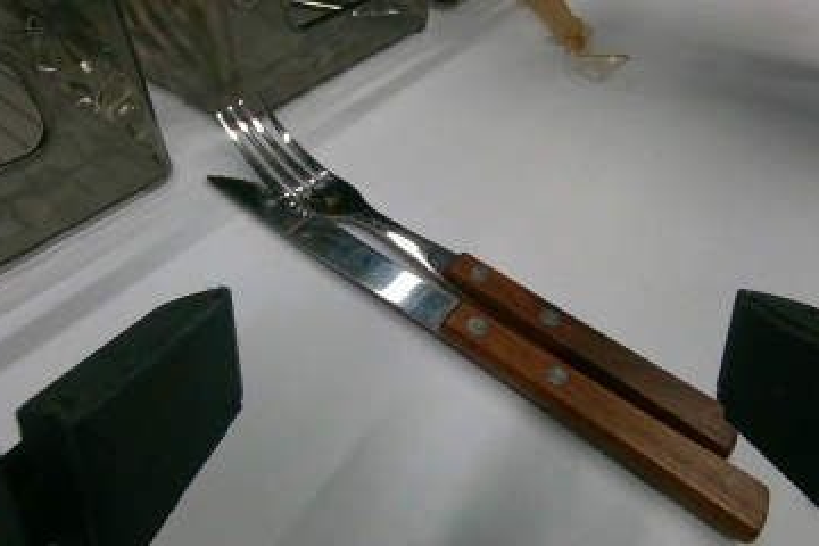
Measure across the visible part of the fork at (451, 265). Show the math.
Actual span ≈ 21.5 cm
Edges: (221, 112), (728, 450)
Span in the image = sqrt((728 - 221)^2 + (450 - 112)^2) = 609 px
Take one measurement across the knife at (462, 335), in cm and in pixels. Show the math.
Actual span ≈ 20.4 cm
Edges: (209, 179), (763, 521)
Span in the image = sqrt((763 - 209)^2 + (521 - 179)^2) = 651 px
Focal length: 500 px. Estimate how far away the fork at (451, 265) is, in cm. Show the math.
Distance = focal length * actual span / span in the image = 500 * 21.5 / 609 = 17.7 cm
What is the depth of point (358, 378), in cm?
14.5
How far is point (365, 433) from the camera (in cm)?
13.5
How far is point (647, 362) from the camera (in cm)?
15.0
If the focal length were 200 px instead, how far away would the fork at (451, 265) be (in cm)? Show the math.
Distance = focal length * actual span / span in the image = 200 * 21.5 / 609 = 7.1 cm
